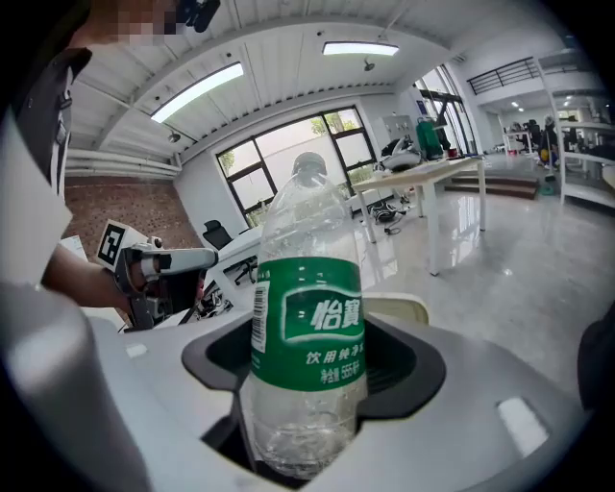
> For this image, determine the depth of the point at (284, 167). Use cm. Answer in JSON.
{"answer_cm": 308.1}
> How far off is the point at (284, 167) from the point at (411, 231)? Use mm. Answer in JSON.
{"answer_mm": 2849}
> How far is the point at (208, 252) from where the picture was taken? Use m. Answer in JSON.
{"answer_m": 0.165}
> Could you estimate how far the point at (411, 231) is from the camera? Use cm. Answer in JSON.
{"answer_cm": 159.8}
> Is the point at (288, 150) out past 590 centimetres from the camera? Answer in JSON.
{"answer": false}
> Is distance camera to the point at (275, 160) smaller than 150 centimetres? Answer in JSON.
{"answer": false}
